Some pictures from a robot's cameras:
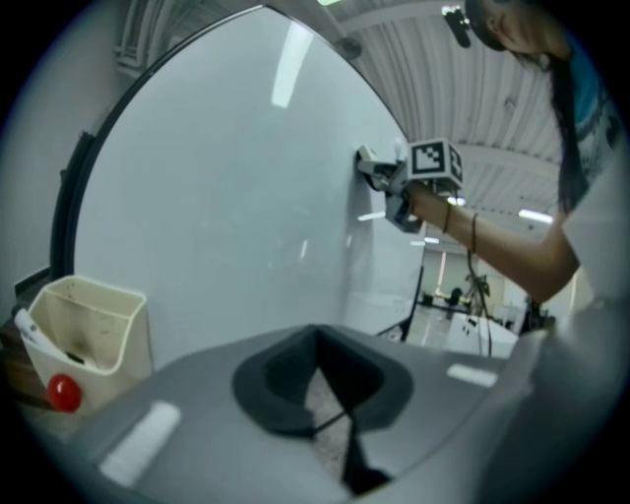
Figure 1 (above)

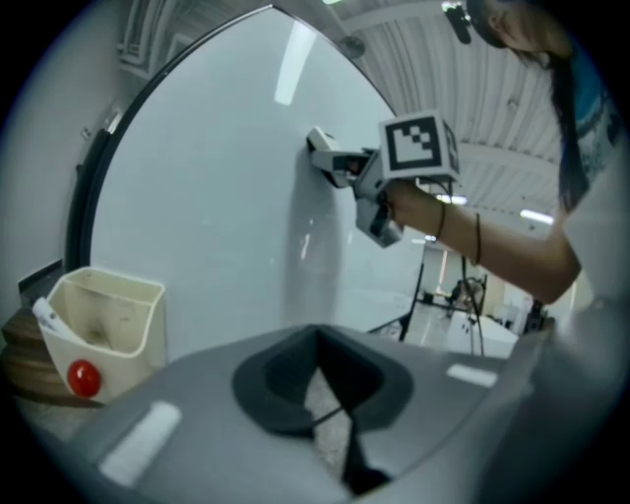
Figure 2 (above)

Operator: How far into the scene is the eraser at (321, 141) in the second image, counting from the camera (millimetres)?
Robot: 207
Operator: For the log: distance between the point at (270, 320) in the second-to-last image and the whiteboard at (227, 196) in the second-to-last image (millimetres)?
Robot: 194
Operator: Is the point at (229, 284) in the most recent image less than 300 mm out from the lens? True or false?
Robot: True.
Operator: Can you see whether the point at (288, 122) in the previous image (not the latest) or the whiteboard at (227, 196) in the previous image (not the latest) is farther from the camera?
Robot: point at (288, 122) in the previous image (not the latest)
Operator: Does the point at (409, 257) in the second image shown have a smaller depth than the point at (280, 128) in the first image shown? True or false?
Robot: False.
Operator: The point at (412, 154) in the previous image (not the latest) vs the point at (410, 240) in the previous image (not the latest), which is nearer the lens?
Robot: point at (412, 154) in the previous image (not the latest)
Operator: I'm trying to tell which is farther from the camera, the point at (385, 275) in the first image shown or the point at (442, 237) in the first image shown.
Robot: point at (442, 237) in the first image shown
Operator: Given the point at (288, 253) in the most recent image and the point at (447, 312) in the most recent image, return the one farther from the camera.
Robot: point at (447, 312) in the most recent image
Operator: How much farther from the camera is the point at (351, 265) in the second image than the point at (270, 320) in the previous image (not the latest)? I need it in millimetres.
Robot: 128
